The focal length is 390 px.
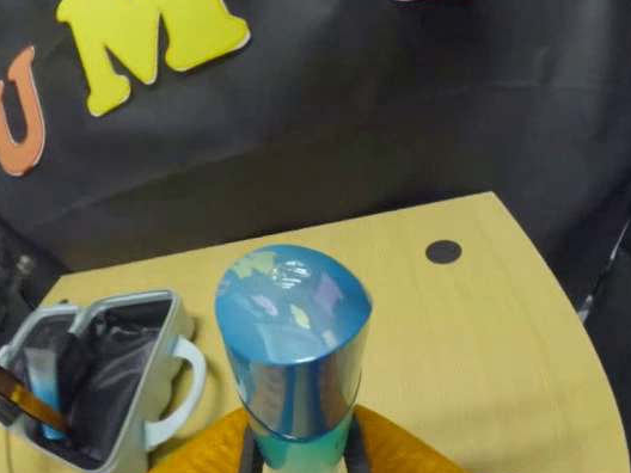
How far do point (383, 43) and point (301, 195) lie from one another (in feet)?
1.129

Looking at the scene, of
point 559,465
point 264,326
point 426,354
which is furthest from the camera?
point 426,354

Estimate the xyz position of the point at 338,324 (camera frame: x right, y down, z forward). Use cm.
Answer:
(0.5, 1.9, 7.4)

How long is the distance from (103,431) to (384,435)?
46.7cm

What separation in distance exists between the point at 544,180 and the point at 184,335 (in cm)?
74.0

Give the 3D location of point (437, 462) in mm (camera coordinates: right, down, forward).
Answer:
(38, 76, 95)

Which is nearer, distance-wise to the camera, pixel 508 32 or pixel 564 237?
pixel 508 32

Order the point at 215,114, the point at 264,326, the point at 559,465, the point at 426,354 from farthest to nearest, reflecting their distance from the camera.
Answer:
the point at 215,114
the point at 426,354
the point at 559,465
the point at 264,326

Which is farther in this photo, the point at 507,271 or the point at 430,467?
the point at 507,271

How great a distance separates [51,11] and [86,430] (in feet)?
2.752

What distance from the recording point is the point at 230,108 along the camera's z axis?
620 mm

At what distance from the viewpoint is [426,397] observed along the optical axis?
387 millimetres

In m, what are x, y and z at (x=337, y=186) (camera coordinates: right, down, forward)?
(0.042, -0.105, 0.716)

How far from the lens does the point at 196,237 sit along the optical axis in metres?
0.799

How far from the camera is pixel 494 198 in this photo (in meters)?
0.679

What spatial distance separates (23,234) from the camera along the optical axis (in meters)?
0.758

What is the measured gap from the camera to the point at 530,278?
0.494 metres

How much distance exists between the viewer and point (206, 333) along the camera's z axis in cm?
56.7

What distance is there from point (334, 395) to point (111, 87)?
747 mm

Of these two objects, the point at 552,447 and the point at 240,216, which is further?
the point at 240,216

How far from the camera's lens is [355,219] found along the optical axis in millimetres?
736

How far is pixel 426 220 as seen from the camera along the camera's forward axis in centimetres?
67.4

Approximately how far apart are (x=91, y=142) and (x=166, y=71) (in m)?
0.232
